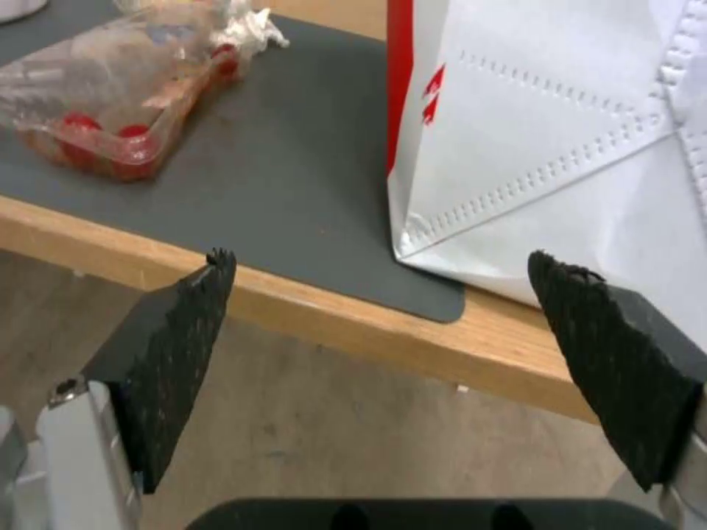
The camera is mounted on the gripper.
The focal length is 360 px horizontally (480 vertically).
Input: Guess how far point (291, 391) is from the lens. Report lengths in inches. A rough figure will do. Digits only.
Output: 40
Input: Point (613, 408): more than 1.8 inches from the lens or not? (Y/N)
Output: Y
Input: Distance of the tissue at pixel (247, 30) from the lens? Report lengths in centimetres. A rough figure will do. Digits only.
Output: 39
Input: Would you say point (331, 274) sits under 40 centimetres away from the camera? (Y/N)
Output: Y
